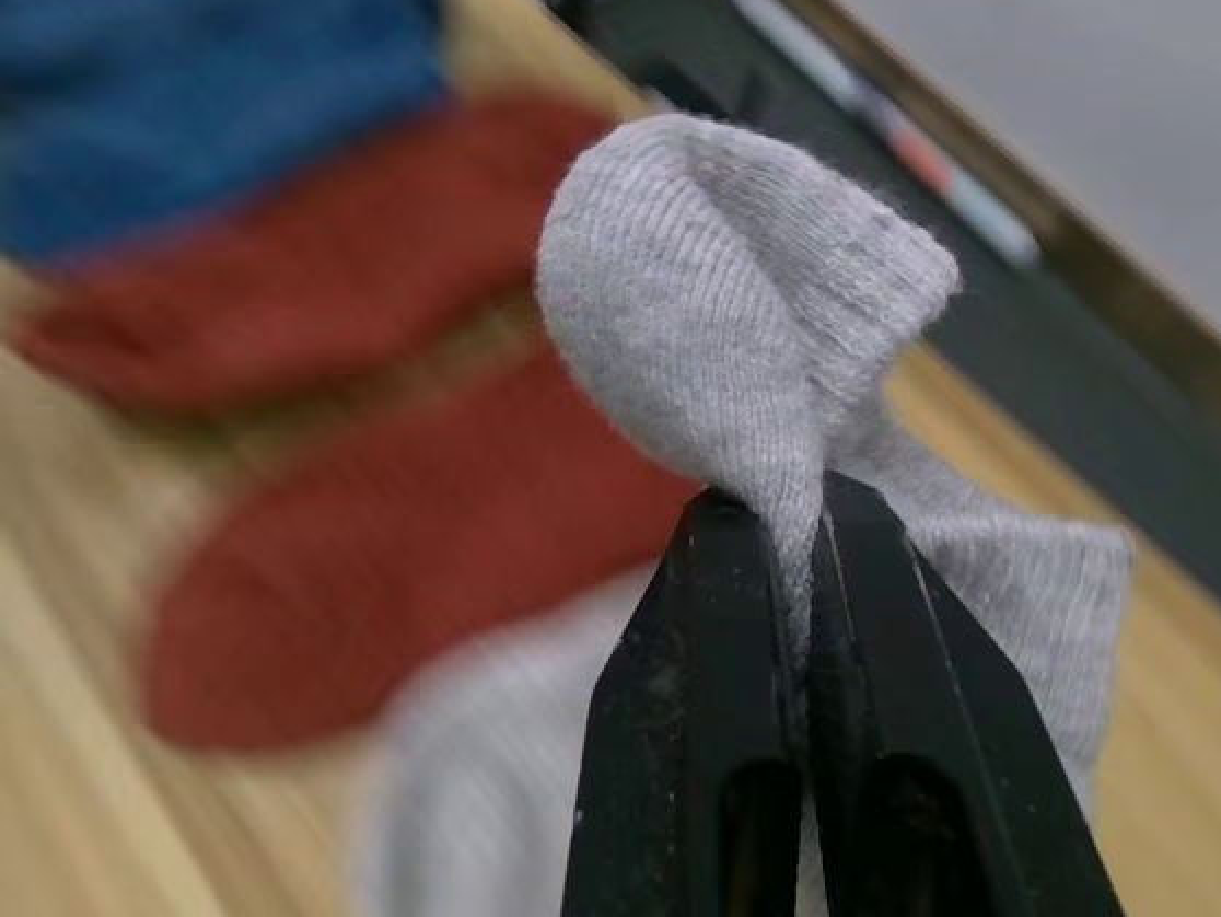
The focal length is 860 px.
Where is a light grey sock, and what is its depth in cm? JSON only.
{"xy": [731, 294], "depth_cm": 8.4}
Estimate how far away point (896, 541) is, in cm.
7.7
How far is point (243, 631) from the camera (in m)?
0.212
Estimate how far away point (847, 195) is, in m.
0.094
